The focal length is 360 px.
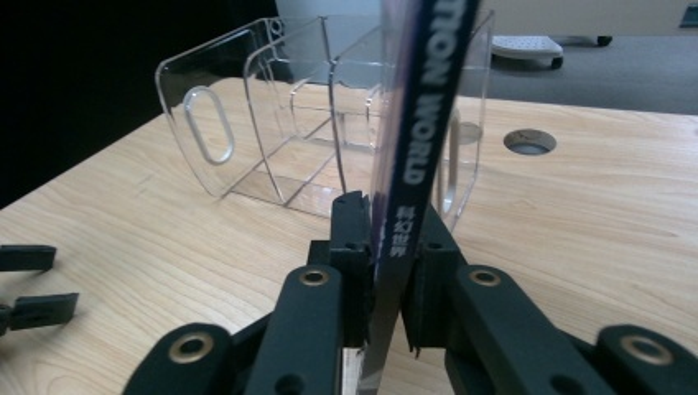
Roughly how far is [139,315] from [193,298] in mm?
45

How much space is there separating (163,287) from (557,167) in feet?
1.210

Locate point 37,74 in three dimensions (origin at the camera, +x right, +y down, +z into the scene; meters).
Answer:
(-1.006, -0.396, 1.150)

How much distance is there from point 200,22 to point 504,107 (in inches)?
61.63

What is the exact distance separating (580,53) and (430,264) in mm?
2221

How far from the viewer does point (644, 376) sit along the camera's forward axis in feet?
0.155

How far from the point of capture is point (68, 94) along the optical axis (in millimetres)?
1243

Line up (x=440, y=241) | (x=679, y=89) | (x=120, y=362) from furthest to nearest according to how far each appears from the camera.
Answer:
1. (x=679, y=89)
2. (x=120, y=362)
3. (x=440, y=241)

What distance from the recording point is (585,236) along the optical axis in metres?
0.269

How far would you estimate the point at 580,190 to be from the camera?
0.999ft

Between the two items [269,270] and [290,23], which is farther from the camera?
[290,23]

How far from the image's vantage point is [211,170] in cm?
36.9

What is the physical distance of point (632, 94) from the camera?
1.473 metres

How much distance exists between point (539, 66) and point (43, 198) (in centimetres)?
200.4

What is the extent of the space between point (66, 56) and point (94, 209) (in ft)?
3.767

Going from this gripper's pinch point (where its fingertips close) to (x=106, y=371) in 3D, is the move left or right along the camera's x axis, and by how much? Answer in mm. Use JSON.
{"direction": "left", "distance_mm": 182}

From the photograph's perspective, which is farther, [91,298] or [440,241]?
[91,298]

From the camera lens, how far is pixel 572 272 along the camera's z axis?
0.249 m

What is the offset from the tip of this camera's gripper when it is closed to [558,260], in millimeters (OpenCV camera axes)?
(143, 39, 144)

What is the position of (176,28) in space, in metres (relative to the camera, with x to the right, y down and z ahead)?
(-0.722, -0.710, 1.499)

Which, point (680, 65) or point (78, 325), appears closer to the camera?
point (78, 325)

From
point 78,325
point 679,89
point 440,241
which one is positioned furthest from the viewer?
point 679,89

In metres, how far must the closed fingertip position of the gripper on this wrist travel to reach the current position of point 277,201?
0.263

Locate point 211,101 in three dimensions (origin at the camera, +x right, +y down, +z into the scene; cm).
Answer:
(-13.7, -9.6, 35.8)

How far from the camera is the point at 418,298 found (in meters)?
0.078

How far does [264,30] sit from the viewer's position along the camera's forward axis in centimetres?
37.2

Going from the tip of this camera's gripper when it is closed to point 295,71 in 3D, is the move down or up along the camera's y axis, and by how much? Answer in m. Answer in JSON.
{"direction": "up", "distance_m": 0.128}
